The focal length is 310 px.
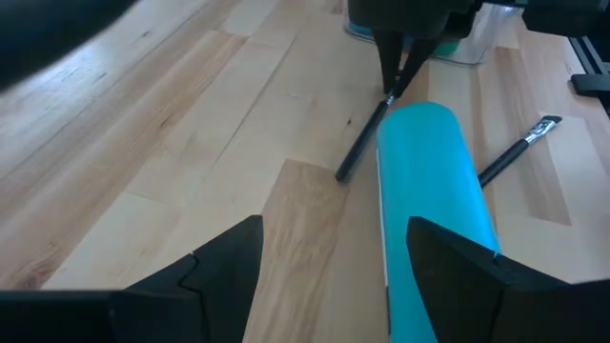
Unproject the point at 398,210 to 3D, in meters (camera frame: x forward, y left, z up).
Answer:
(0.142, -0.042, -0.017)

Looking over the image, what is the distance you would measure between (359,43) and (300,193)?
7.78 inches

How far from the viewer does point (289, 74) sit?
0.892 feet

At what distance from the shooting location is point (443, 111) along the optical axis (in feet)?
0.562

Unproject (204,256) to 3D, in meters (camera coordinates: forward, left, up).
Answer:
(0.073, 0.024, -0.020)

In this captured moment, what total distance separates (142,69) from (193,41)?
60 millimetres

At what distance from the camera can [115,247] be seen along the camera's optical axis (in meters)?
0.165

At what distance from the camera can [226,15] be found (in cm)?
34.3

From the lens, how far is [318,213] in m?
0.182

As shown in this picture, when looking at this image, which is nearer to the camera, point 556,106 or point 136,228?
point 136,228

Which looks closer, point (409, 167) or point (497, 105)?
point (409, 167)

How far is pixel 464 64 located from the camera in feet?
0.962

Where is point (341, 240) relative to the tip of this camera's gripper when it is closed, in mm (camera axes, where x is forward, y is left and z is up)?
(62, -9, -18)

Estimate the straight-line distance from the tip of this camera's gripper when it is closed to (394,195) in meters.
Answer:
0.051

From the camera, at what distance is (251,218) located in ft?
0.333

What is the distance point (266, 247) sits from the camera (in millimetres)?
168

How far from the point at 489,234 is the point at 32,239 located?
8.98 inches

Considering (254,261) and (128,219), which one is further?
(128,219)

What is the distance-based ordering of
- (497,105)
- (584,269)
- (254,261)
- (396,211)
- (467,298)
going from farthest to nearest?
(497,105) → (584,269) → (396,211) → (254,261) → (467,298)

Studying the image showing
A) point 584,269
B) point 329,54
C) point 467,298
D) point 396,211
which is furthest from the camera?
point 329,54

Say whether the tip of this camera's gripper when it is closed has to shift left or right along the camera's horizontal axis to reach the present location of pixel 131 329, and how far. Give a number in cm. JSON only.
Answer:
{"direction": "left", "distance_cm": 3.3}

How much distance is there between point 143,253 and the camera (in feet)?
0.534

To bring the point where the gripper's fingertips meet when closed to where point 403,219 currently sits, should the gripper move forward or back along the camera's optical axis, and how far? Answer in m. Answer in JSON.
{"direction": "forward", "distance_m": 0.028}

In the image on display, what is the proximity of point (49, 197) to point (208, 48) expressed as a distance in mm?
187

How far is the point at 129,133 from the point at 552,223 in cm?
28.3

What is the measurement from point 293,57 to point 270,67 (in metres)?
0.027

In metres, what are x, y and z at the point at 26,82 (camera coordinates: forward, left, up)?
(0.253, 0.232, 0.076)
